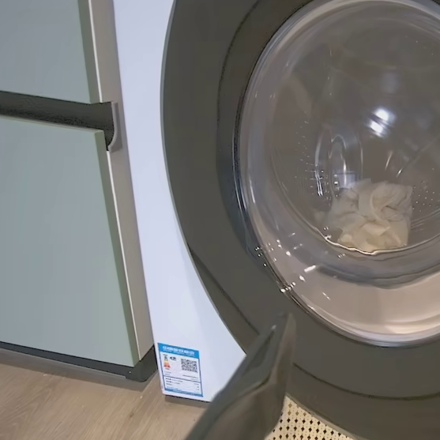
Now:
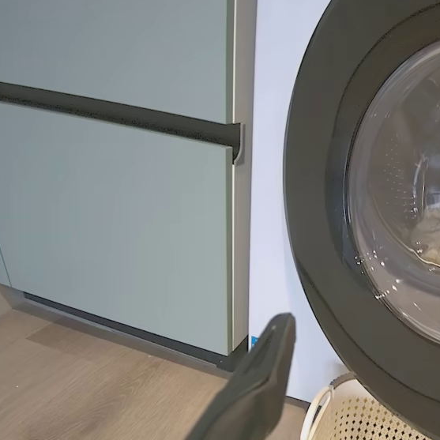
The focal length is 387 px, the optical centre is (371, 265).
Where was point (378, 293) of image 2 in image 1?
[284, 286]
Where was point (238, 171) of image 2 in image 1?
[114, 158]
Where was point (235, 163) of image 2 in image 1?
[109, 150]
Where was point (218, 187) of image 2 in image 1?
[93, 179]
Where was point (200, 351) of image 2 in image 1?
[102, 365]
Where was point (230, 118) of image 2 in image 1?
[95, 96]
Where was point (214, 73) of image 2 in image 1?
[70, 43]
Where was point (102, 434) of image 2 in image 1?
out of view
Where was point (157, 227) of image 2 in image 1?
[27, 229]
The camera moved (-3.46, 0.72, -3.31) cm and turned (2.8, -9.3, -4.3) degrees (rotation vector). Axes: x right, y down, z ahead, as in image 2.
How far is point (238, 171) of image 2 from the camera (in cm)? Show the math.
In image 1: (114, 158)
Lens distortion: too large to triangulate
Estimated depth: about 54.8 cm
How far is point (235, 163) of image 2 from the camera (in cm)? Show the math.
In image 1: (109, 150)
Lens distortion: too large to triangulate
Estimated depth: about 54.0 cm
